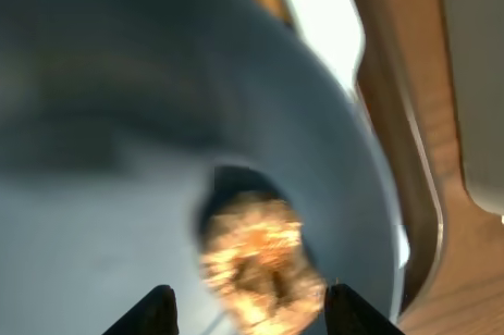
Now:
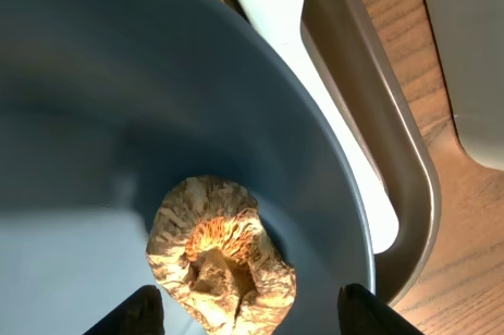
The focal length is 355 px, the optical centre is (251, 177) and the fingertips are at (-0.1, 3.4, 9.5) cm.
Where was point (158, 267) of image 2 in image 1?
[208, 266]
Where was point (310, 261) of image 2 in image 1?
[340, 275]
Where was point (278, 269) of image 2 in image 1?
[310, 279]
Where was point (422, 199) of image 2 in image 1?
[432, 231]
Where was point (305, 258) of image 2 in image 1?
[335, 272]
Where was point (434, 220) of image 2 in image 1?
[441, 249]
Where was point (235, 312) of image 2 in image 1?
[270, 313]
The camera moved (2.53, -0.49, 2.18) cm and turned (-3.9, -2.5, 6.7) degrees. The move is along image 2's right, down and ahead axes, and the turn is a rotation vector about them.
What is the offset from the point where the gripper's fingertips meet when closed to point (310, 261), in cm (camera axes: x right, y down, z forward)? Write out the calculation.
Same point in image 1: (340, 275)
Lens distortion: small
Without the rotation = (340, 275) rotated by (3.9, 2.5, -6.7) degrees = (365, 239)
Parallax in x = 365 − 310 = 55 px
Pixels from centre = 365 − 251 = 114 px
Depth = (focal length × move right − pixels from centre × move ahead) / parallax = (355 × 2.53 − 114 × 2.18) / 55 = (898.15 − 248.52) / 55 = 649.63 / 55 = 11.8 cm
Right of the camera = (x − centre x) × depth / focal length = (310 − 251) × 11.8 / 355 = 2.0 cm
Down from the camera = (y − centre y) × depth / focal length = (261 − 177) × 11.8 / 355 = 2.8 cm
Offset = (right, down, depth) − fingertips = (2.0, 2.8, 11.8) − (-0.1, 3.4, 9.5) = (2.1, -0.6, 2.3) cm
Between the fingers? no
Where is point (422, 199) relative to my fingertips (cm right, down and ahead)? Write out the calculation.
Same point in image 1: (432, 231)
Lens distortion: small
Without the rotation = (432, 231) rotated by (3.9, 2.5, -6.7) degrees = (455, 185)
Parallax in x = 455 − 422 = 33 px
Pixels from centre = 455 − 251 = 204 px
Depth = (focal length × move right − pixels from centre × move ahead) / parallax = (355 × 2.53 − 204 × 2.18) / 33 = (898.15 − 444.72) / 33 = 453.43 / 33 = 13.7 cm
Right of the camera = (x − centre x) × depth / focal length = (422 − 251) × 13.7 / 355 = 6.6 cm
Down from the camera = (y − centre y) × depth / focal length = (199 − 177) × 13.7 / 355 = 0.8 cm
Offset = (right, down, depth) − fingertips = (6.6, 0.8, 13.7) − (-0.1, 3.4, 9.5) = (6.7, -2.6, 4.2) cm
Between the fingers? no
